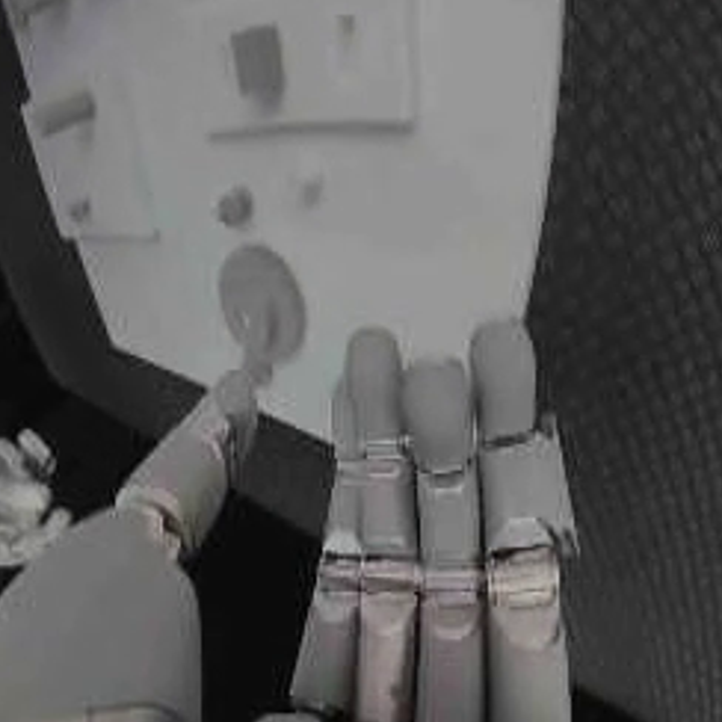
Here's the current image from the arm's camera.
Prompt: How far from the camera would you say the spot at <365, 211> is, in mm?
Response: 187

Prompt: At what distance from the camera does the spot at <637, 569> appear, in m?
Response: 0.188

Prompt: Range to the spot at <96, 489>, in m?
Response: 0.825

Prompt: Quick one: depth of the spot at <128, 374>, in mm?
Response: 406

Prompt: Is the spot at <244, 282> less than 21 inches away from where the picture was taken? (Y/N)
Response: Y.

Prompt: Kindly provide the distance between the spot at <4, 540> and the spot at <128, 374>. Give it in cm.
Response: 21.4

